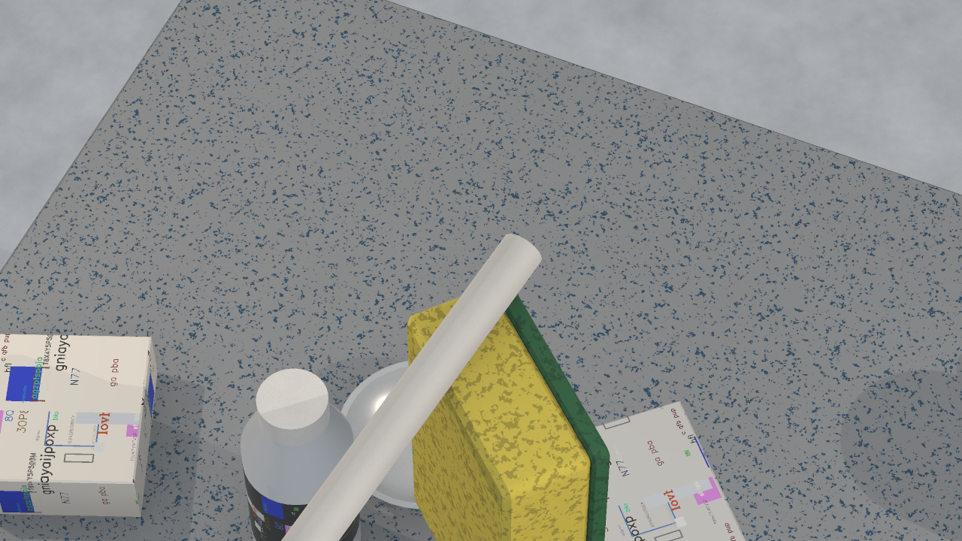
### What depth does the camera see the spot at (384, 376) at? Reply in plain English.
Looking through the camera, the spot at (384, 376) is about 1.30 meters away.

### What depth does the camera see the spot at (518, 196) at? Reply in plain English.
Looking through the camera, the spot at (518, 196) is about 1.38 meters away.

### What depth does the camera see the sponge near (508, 442) at? Reply in plain English.
Looking through the camera, the sponge near (508, 442) is about 0.84 meters away.

### What depth does the camera see the bottle near (291, 451) at? Reply in plain English.
Looking through the camera, the bottle near (291, 451) is about 1.18 meters away.

